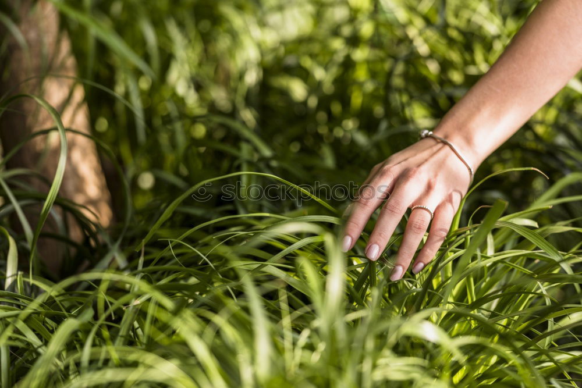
### Guess how far the gold bracelet seen at (450, 145) is from the lens. No need to be exact.
0.60 metres

### Is point (504, 93) nearer to the camera than point (54, 257), or the other way round?
point (504, 93)

### If you measured straight from point (54, 257) to the gold bracelet seen at (450, 145) with a ruler, what would you get? No need to be exact.
0.47 metres

### From where this photo was taken, how far away is point (405, 185)? No need to be exact.
0.57 metres

### how far away is point (393, 181) from the camera in this shot
No need to be exact.
0.59 metres

### If you stretched a string from point (504, 93) straight to point (405, 185), how long would it be? No need to be exact.
0.12 metres

